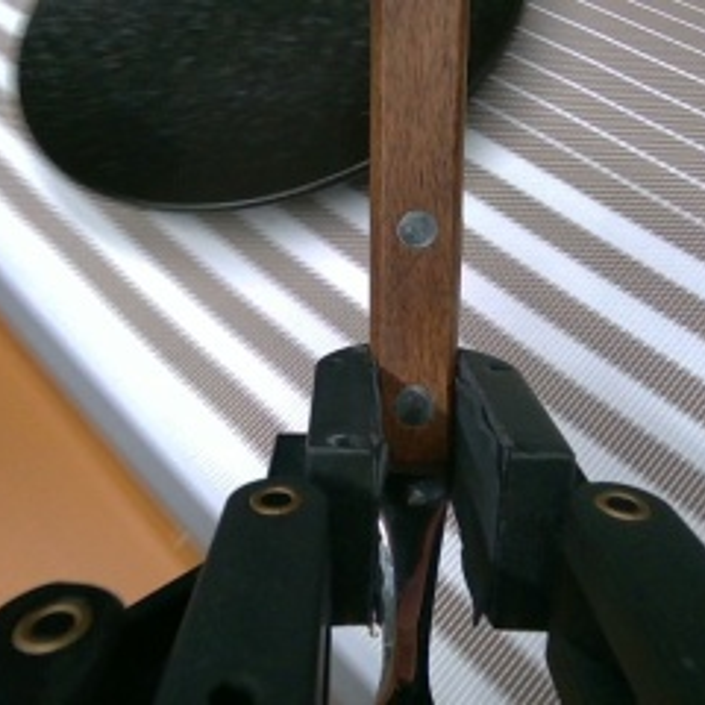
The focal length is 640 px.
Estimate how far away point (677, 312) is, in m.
0.192
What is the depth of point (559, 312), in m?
0.199
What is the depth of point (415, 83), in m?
0.083
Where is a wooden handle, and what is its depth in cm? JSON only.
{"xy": [421, 36], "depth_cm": 8.3}
